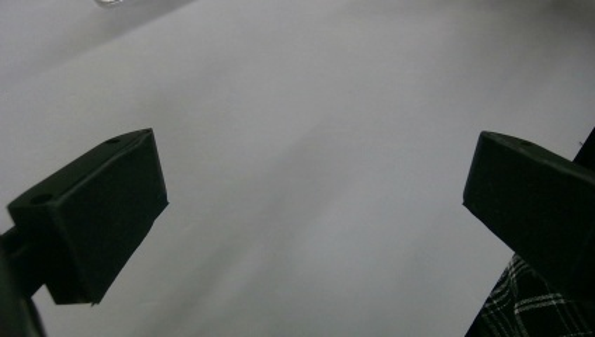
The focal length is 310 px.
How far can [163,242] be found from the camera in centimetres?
15.6

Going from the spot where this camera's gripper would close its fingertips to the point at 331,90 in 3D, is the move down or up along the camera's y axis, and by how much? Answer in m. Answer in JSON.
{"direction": "up", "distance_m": 0.050}

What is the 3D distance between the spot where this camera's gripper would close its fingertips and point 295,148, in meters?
0.083

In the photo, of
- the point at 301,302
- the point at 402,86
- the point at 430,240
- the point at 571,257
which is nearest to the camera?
the point at 571,257

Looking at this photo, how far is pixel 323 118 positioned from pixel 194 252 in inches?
4.46

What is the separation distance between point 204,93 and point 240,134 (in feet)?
0.122

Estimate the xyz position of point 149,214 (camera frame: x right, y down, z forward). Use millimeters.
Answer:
(-40, 12, 81)

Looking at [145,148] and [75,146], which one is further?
[75,146]

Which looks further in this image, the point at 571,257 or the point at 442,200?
the point at 442,200

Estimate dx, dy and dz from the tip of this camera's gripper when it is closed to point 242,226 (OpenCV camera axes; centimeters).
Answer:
(-3.5, 3.6, 5.8)

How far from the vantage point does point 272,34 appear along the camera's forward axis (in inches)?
8.78

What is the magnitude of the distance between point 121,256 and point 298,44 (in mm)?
194

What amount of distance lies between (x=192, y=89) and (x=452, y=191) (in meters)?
0.180

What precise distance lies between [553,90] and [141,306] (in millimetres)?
333

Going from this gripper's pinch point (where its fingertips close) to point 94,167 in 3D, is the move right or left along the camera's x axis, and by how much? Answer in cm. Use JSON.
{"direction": "left", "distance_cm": 4.7}

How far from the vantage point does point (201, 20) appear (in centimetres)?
21.7

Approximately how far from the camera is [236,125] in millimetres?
189

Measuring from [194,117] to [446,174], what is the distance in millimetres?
167

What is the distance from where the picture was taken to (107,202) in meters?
0.066

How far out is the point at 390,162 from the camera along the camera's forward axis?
198 millimetres

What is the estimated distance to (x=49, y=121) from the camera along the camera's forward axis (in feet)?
0.558

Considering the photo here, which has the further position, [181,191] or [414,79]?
[414,79]

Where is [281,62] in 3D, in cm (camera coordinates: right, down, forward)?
(-1.2, -7.5, 21.4)

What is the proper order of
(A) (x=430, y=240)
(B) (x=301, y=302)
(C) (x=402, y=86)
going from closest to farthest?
(B) (x=301, y=302) → (A) (x=430, y=240) → (C) (x=402, y=86)

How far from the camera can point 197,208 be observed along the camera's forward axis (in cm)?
16.6

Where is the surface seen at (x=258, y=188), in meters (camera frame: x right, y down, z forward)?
(-0.022, 0.012, 0.176)

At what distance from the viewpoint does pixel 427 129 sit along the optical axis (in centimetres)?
21.3
